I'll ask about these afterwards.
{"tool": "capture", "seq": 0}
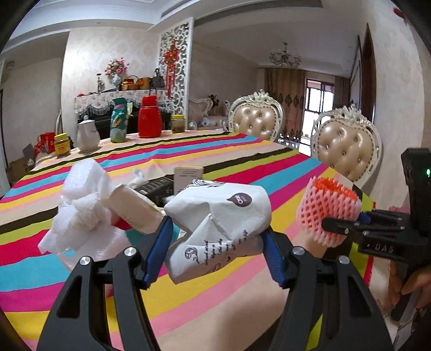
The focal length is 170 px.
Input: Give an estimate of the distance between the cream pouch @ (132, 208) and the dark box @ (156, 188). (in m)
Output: 0.09m
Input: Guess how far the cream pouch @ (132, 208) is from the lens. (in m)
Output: 0.21m
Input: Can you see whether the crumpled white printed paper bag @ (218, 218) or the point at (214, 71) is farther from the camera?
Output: The point at (214, 71)
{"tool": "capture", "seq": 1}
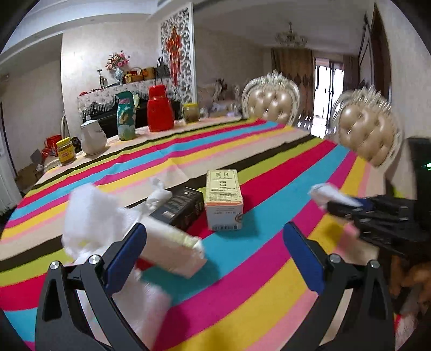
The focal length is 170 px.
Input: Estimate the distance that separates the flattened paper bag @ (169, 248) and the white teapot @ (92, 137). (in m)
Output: 0.64m
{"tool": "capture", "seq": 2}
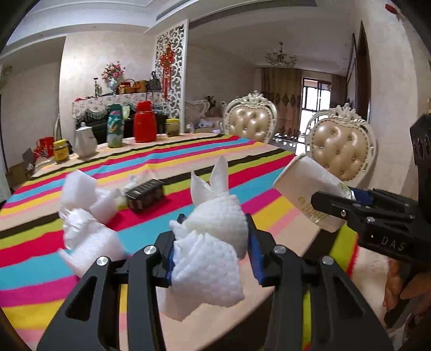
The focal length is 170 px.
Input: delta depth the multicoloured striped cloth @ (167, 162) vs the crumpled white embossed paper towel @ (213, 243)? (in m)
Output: 0.50m
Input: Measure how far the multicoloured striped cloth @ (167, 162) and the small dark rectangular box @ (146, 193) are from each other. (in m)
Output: 0.28m
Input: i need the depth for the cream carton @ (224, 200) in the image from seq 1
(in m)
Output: 0.23m
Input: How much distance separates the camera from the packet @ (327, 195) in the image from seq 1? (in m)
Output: 0.18m
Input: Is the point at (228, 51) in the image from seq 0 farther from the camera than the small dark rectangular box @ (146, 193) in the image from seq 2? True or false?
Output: True
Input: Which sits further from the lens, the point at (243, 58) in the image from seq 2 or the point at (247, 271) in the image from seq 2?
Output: The point at (243, 58) in the image from seq 2
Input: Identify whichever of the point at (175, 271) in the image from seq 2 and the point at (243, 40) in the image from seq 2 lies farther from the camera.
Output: The point at (243, 40) in the image from seq 2
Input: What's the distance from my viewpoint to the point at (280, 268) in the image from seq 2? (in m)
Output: 0.07m
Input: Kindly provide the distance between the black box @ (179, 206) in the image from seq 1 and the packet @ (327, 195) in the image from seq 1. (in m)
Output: 0.20m
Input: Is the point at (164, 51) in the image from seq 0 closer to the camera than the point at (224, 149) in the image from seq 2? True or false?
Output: False
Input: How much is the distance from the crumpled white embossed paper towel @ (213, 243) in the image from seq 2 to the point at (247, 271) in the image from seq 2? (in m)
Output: 0.16m
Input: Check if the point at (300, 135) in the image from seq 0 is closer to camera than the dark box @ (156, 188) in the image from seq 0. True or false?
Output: False
